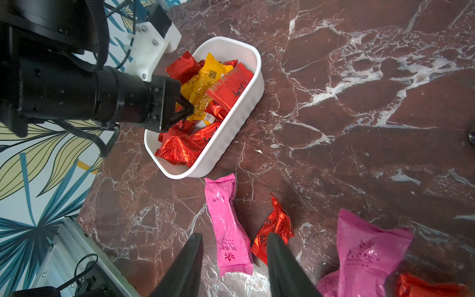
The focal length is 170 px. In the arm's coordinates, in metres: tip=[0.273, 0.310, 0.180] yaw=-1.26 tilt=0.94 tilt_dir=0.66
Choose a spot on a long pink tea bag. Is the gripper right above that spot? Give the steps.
Long pink tea bag: pixel (233, 242)
Where the gripper would land: (285, 230)
Gap right in the image ≈ -0.065 m
Gap up in the image ≈ -0.015 m
Image right, in the arm's axes = (cos(yaw), sin(yaw)) = (cos(-1.26), sin(-1.26)) = (0.306, -0.952)
Image up, in the arm's axes = (-sin(yaw), cos(yaw)) = (0.952, 0.306)
Move = gap right × image right + gap up × image up = -0.065 × (0.306, -0.952) + (-0.015) × (0.952, 0.306) = (-0.034, 0.057) m
Target = tip + move = (0.273, 0.310) + (-0.034, 0.057) = (0.239, 0.367) m
Distance to move = √((-0.034)² + 0.057²) = 0.066 m
Lined up (within 0.02 m)? 0.066 ≥ 0.02, so no
